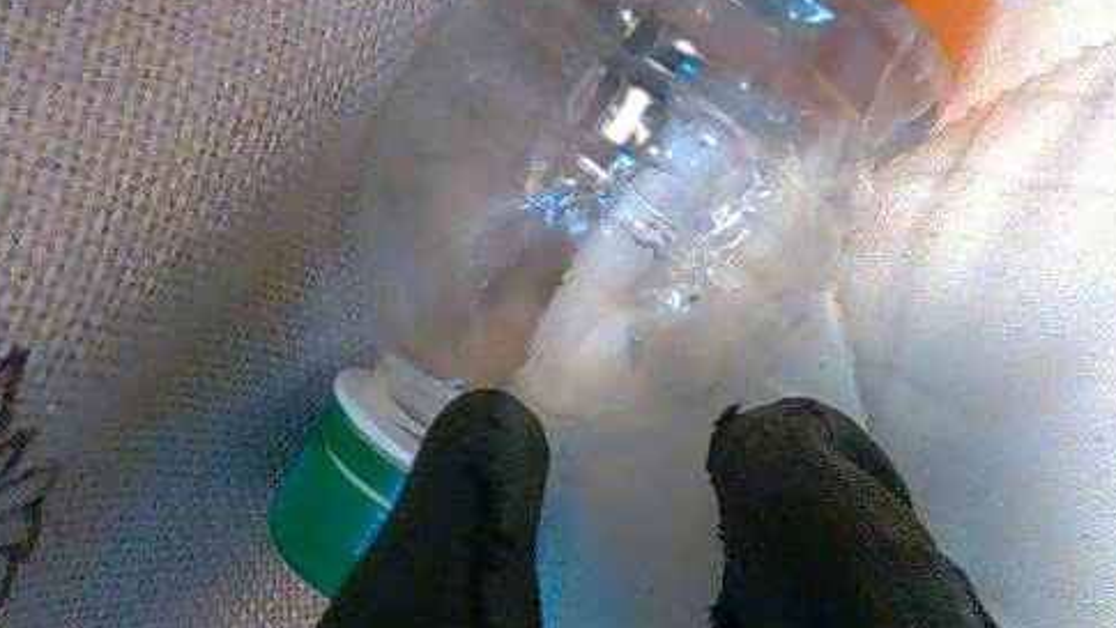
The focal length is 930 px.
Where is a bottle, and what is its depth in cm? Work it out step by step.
Position in the image: (620, 148)
Endpoints: (432, 26), (825, 279)
Span in pixels = √((825 - 432)² + (279 - 26)²) = 467 px
Physical span ≈ 5.0 cm
Distance from the camera = focal length · physical span / span in pixels = 930 · 5.0 / 467 = 10.0 cm
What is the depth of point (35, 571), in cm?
10.0
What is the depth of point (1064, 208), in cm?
9.4
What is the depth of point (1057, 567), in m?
0.089
